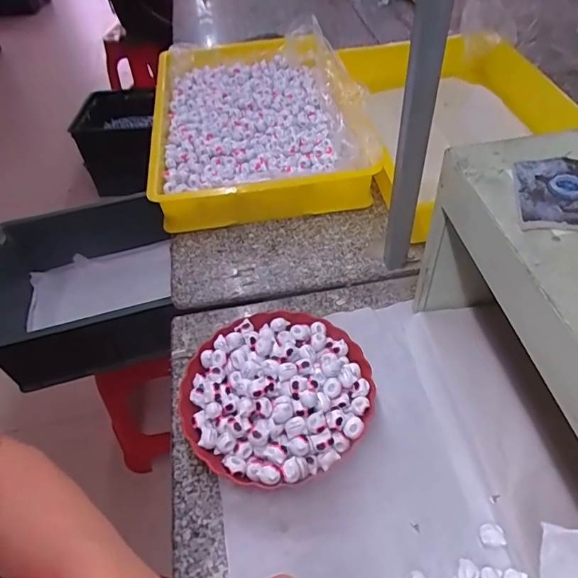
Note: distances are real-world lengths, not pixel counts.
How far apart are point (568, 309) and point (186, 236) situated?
0.661 meters

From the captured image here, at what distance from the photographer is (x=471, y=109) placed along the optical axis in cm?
108.6

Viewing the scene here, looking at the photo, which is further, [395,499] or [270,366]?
[270,366]

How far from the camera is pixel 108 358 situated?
0.967 meters

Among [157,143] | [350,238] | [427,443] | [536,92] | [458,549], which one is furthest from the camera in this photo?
[536,92]

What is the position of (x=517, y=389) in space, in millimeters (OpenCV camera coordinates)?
(294, 129, 598)

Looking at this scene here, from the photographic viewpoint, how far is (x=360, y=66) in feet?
3.773

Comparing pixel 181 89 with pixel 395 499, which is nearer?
pixel 395 499

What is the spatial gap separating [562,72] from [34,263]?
1394mm

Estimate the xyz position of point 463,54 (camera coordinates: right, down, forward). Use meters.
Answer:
(0.438, -0.589, 1.167)

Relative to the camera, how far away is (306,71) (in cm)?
117.5

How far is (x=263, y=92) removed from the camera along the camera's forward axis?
1.083 metres

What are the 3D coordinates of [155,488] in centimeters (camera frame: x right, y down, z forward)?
(-38.7, 57.8, 135.0)

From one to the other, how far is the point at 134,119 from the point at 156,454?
71.87 inches

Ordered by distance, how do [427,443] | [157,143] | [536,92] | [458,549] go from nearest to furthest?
[458,549]
[427,443]
[157,143]
[536,92]

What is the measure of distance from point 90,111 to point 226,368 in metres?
2.442

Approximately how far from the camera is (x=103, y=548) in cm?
26.3

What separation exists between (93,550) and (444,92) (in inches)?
43.73

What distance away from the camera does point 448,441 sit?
1.889ft

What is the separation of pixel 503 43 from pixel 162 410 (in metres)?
1.190

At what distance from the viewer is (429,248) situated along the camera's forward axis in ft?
1.988

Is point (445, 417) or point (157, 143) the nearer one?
point (445, 417)

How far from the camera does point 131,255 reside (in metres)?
1.211
